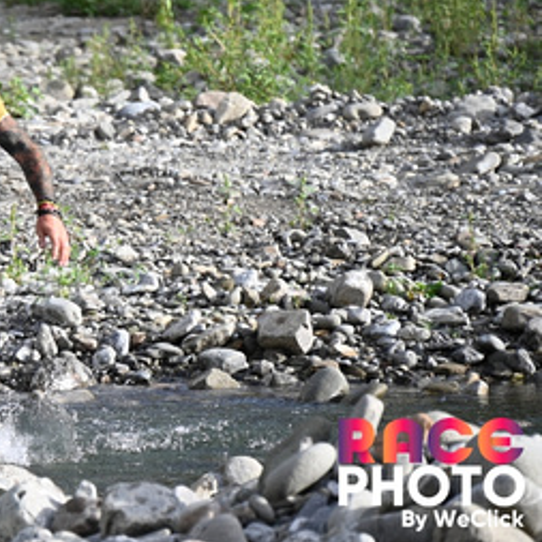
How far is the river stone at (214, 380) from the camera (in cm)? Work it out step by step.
Endpoints: (189, 384), (240, 384)
Actual size ≈ 25.8 cm
Size in pixels = 240 - 189 = 51 px
Focal length ≈ 3370 px
Distance from the camera = focal length * actual size / size in pixels = 3370 * 25.8 / 51 = 1704.8 cm
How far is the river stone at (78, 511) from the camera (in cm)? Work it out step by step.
Endpoints: (83, 480), (83, 536)
Actual size ≈ 17.6 cm
Size in pixels = 536 - 480 = 56 px
Distance from the camera = focal length * actual size / size in pixels = 3370 * 17.6 / 56 = 1059.1 cm
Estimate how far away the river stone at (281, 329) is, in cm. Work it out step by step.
Endpoints: (256, 331), (313, 331)
Actual size ≈ 30.1 cm
Size in pixels = 313 - 256 = 57 px
Distance from the camera = focal length * actual size / size in pixels = 3370 * 30.1 / 57 = 1779.6 cm
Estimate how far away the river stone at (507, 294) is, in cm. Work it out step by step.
Endpoints: (485, 290), (530, 290)
Actual size ≈ 24.4 cm
Size in pixels = 530 - 485 = 45 px
Distance from the camera = focal length * actual size / size in pixels = 3370 * 24.4 / 45 = 1827.3 cm
